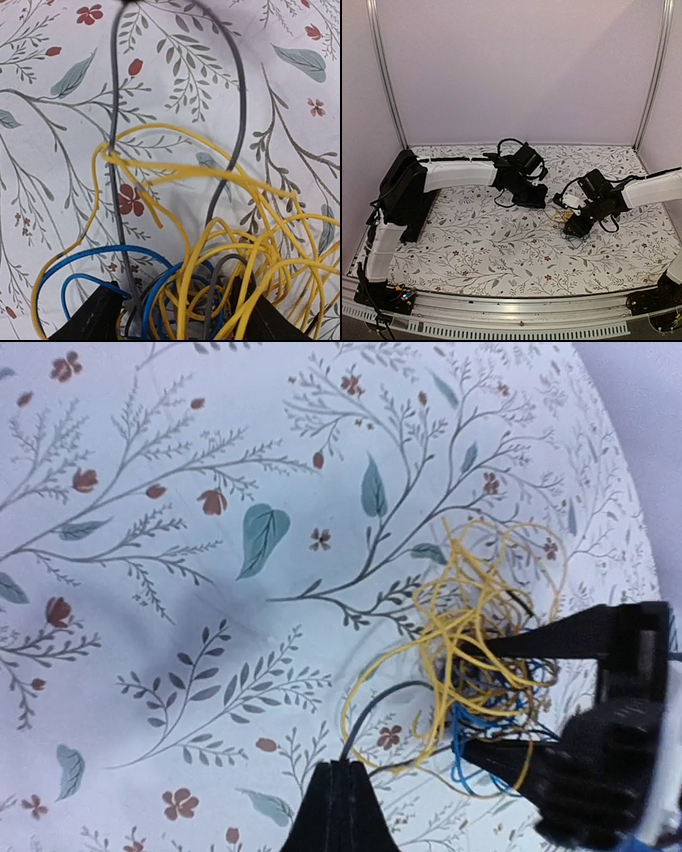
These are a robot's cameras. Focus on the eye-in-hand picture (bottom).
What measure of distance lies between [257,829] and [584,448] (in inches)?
15.63

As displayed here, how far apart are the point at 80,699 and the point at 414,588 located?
0.16 metres

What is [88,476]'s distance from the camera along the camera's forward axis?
0.386 ft

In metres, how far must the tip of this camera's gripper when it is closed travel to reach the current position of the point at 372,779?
0.09

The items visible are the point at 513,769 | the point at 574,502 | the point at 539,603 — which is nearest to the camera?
the point at 513,769

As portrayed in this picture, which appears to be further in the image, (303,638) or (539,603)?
(539,603)

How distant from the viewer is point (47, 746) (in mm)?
105

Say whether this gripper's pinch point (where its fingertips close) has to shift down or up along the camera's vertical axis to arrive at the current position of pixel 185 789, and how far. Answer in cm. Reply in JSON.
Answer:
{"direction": "down", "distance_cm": 3.2}

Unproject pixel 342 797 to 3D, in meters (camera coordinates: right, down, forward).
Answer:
(0.001, 0.047, 0.074)

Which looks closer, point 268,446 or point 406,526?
point 268,446

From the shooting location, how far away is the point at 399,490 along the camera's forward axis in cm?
17.9

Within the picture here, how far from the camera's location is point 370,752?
166mm

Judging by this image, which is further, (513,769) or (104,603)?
(513,769)

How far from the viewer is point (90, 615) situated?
0.12m

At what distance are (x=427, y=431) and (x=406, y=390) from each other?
0.089ft

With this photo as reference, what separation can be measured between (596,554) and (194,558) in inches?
12.66

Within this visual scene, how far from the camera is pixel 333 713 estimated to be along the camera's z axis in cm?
15.9

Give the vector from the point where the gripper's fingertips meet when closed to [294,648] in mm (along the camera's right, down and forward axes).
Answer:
(-19, -28, 59)

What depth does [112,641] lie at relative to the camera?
12.1 cm

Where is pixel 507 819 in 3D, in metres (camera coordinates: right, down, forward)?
(0.127, 0.171, 0.214)

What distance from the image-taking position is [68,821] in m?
0.10

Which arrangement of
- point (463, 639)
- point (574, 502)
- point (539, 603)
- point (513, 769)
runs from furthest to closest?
point (574, 502) > point (539, 603) > point (463, 639) > point (513, 769)

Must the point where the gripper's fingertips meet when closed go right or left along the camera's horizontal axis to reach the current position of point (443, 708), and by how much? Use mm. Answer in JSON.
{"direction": "right", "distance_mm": 54}

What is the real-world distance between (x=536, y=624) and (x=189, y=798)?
231mm

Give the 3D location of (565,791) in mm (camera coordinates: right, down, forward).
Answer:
(52, 45, 63)

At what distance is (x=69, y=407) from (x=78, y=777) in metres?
0.16

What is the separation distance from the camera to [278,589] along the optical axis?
151 mm
